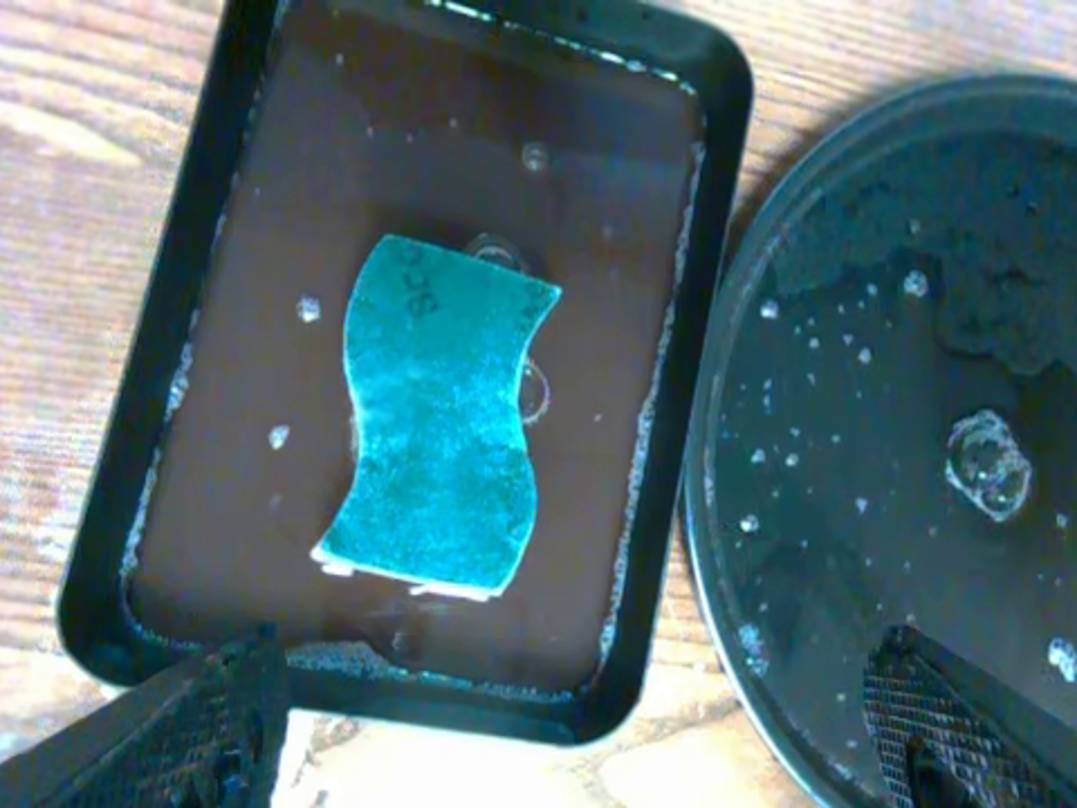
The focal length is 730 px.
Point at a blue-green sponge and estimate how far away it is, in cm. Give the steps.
Position in the image: (436, 427)
Opposite edges: (418, 587), (463, 253)
Apparent size = √((463 − 418)² + (587 − 253)²) = 337 px
Actual size ≈ 11.7 cm
Depth = focal length × actual size / apparent size = 730 × 11.7 / 337 = 25.3 cm
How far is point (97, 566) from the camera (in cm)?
23.3
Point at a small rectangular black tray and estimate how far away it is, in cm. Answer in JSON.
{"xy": [137, 494], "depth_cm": 24.7}
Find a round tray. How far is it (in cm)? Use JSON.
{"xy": [912, 360], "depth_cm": 32.3}
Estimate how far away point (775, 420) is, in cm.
30.5
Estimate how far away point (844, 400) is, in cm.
31.4
